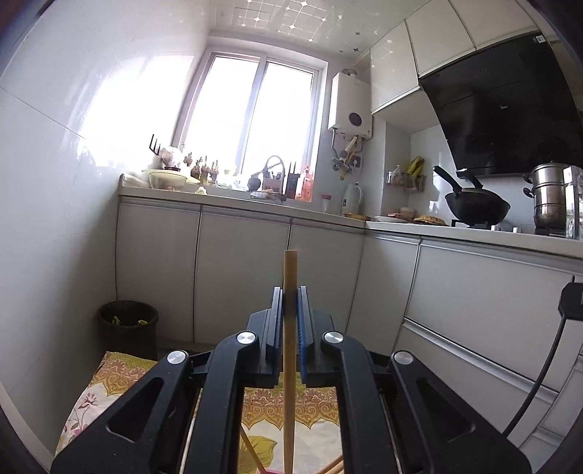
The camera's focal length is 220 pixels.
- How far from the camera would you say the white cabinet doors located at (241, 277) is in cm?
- 96.5 centimeters
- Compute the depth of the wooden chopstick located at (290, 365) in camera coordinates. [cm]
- 11.7 centimeters
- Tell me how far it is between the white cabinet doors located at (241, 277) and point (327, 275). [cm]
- 41.8 centimeters
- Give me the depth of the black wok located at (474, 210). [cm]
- 67.9 centimeters
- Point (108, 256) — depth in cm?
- 72.0 centimeters
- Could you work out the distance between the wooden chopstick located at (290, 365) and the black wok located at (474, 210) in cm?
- 94.5 centimeters
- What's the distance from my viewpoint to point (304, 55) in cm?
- 148.9 centimeters
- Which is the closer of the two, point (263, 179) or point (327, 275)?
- point (327, 275)
